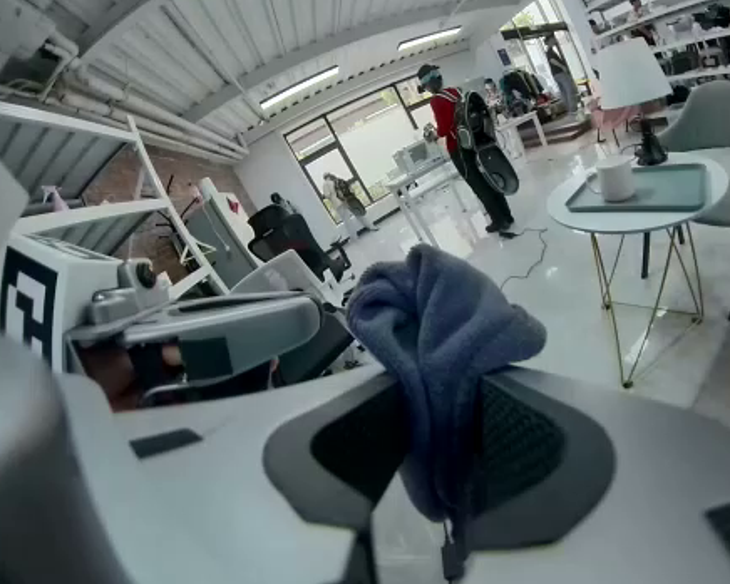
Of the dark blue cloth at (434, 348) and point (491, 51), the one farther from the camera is point (491, 51).
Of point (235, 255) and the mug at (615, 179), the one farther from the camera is point (235, 255).
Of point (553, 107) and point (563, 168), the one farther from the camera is point (553, 107).
